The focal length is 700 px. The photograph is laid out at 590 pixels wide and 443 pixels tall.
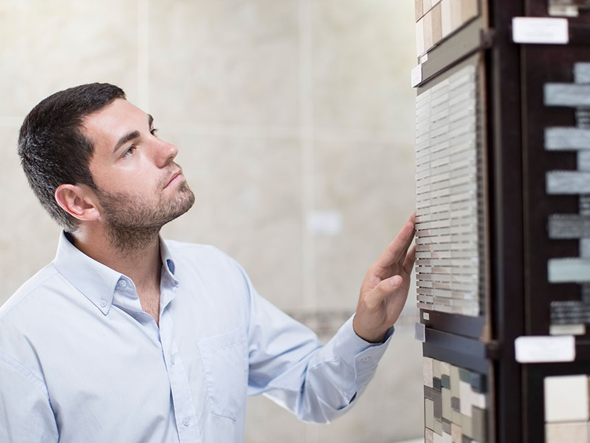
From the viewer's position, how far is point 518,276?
86 centimetres

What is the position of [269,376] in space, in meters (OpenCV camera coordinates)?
(-0.06, 0.37, 1.68)

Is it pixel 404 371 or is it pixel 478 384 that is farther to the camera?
pixel 404 371

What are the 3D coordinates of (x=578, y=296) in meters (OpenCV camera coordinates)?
(0.36, 0.09, 0.86)

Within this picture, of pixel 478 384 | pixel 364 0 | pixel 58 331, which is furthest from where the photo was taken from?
pixel 364 0

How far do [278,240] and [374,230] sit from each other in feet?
1.44

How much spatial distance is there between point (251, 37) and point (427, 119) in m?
1.86

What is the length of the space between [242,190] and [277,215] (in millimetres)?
177

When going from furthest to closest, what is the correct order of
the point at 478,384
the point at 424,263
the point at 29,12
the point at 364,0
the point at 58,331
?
the point at 364,0
the point at 29,12
the point at 58,331
the point at 424,263
the point at 478,384

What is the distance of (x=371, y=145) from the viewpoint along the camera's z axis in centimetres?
300

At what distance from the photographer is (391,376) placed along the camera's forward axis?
2.99 m

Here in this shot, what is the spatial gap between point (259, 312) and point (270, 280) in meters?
1.10

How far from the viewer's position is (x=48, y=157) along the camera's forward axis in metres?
1.53

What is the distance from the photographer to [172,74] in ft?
8.77

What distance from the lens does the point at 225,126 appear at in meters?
2.75

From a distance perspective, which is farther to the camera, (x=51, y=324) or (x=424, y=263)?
(x=51, y=324)

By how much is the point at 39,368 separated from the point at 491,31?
100 cm

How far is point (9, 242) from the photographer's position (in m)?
2.45

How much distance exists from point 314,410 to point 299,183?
1.41m

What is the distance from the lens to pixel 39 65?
249 centimetres

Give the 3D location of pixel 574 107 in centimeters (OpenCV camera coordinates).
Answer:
(35, -14, 87)

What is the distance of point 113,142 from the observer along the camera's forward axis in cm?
148

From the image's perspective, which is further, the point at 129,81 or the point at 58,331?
the point at 129,81
